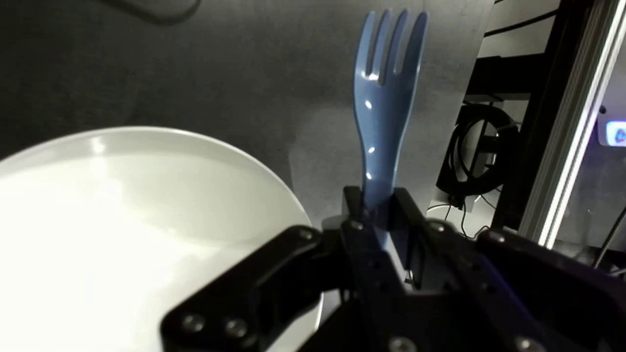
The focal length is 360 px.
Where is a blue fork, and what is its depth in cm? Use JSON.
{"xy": [383, 98], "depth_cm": 15.3}
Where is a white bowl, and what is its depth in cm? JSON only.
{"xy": [140, 206], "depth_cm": 19.6}
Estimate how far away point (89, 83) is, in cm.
20.1
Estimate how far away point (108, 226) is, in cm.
19.4
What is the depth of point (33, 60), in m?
0.19
